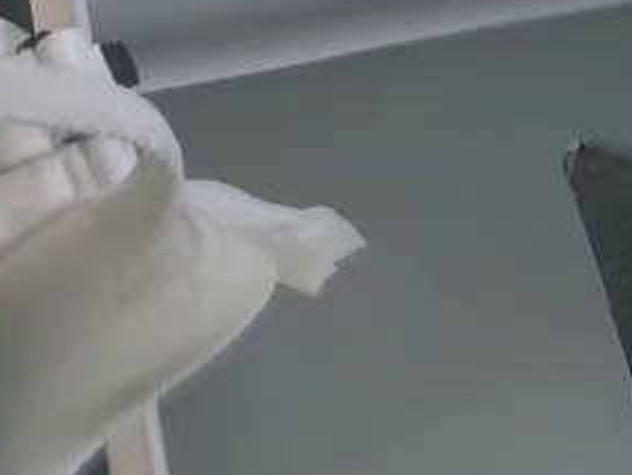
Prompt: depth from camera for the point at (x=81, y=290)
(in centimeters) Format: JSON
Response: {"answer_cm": 9.7}

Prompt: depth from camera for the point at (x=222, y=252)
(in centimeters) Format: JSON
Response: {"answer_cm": 10.2}

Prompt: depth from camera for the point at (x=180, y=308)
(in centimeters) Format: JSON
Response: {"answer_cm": 9.7}

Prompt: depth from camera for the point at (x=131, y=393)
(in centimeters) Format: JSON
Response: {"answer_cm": 9.5}

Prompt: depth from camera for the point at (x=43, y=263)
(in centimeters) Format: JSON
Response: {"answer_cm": 9.8}

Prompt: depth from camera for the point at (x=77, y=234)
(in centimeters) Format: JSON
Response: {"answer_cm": 10.0}

